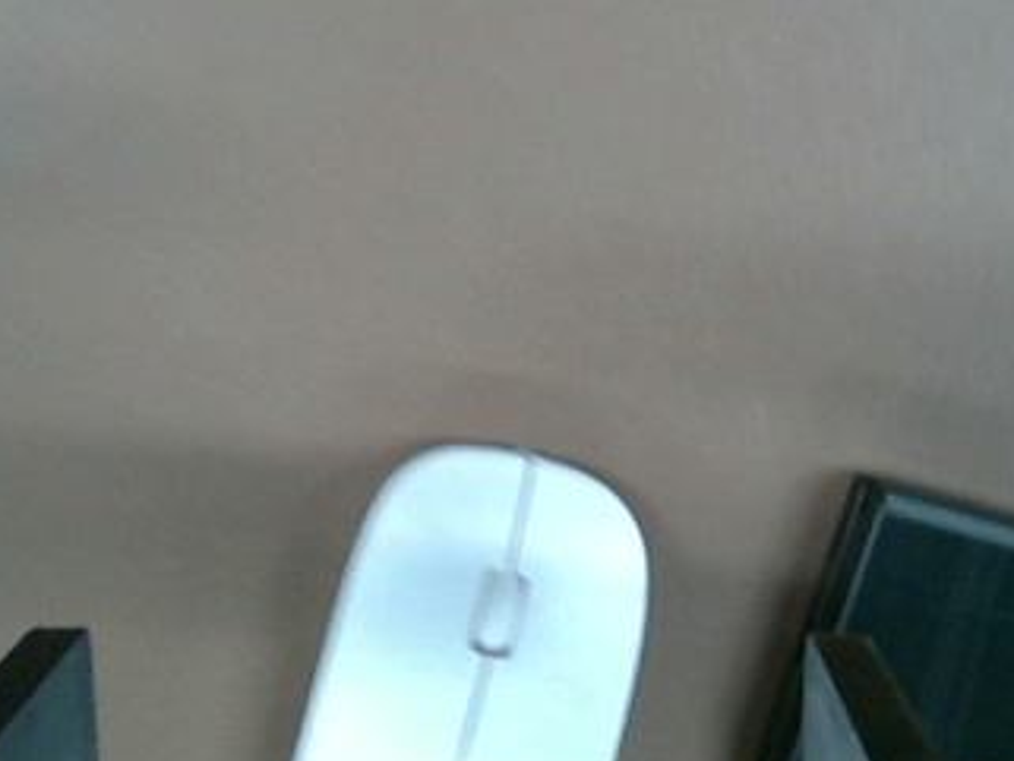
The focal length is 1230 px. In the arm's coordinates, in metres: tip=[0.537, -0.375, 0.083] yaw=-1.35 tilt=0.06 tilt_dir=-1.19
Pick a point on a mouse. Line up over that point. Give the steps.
Mouse: at (465, 718)
Going straight down, the gripper lands at: (453, 576)
Offset right in the image ≈ 0.002 m
Offset up in the image ≈ -0.026 m
Image right, in the arm's axes = (cos(yaw), sin(yaw)) = (cos(-1.35), sin(-1.35)) = (0.219, -0.976)
Image up, in the arm's axes = (-sin(yaw), cos(yaw)) = (0.976, 0.219)
Move = offset right × image right + offset up × image up = 0.002 × (0.219, -0.976) + (-0.026) × (0.976, 0.219) = (-0.025, -0.008) m
Goal = tip + move = (0.537, -0.375) + (-0.025, -0.008) = (0.512, -0.383) m
Length of the move = √((-0.025)² + (-0.008)²) = 0.026 m
Lined up already (within 0.02 m)? 0.026 ≥ 0.02, so no
